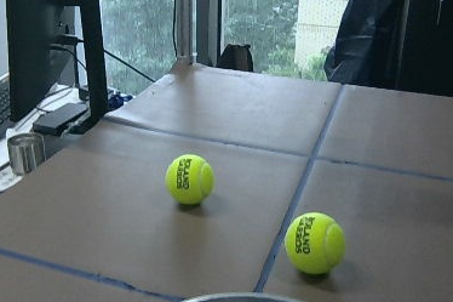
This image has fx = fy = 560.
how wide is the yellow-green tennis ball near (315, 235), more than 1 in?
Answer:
Yes.
